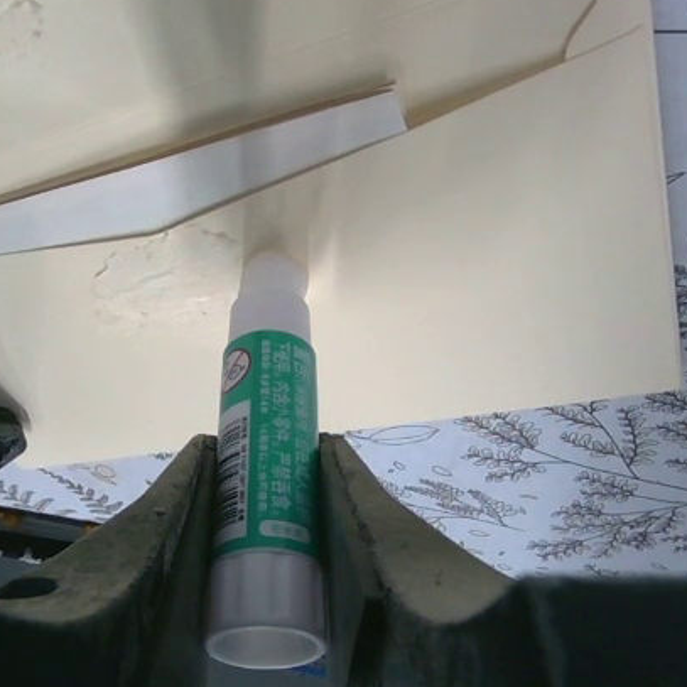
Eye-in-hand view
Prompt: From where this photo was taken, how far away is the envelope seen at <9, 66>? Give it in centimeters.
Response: 15.6 cm.

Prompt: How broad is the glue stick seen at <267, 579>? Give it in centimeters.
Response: 1.7 cm.

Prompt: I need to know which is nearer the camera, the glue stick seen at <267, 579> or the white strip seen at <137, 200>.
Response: The glue stick.

